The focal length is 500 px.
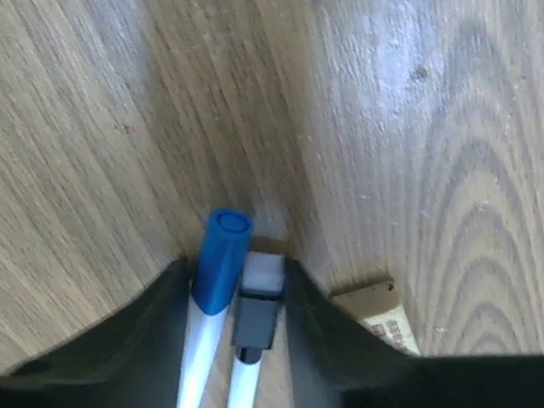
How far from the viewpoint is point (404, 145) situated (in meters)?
0.127

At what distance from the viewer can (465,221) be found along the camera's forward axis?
14.1 centimetres

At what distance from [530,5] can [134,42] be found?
87 mm

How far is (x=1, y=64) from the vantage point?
11.3 centimetres

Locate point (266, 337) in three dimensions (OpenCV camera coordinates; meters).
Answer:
(-0.002, 0.040, 0.149)

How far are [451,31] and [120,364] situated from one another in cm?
9.5

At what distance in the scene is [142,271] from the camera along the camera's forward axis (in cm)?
15.1

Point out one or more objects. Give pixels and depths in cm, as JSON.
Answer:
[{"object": "tan block", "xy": [379, 309], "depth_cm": 14.7}, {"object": "blue-capped marker", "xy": [223, 259], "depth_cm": 13.4}, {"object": "dark-capped marker", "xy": [254, 323], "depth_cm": 14.6}]

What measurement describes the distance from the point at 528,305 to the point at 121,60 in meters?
0.142

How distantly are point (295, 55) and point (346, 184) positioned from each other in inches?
1.49

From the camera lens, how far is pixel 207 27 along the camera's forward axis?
4.30 inches

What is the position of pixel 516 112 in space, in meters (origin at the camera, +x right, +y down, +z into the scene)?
(0.059, -0.022, 0.122)

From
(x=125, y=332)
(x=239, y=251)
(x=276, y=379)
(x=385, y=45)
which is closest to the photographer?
(x=125, y=332)

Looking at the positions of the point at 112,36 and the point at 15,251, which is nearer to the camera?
the point at 112,36

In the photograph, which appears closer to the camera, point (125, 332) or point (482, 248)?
point (125, 332)

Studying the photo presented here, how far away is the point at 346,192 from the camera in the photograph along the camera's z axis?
13.5 centimetres

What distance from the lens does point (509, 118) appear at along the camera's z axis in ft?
0.404

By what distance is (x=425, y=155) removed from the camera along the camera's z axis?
129 mm
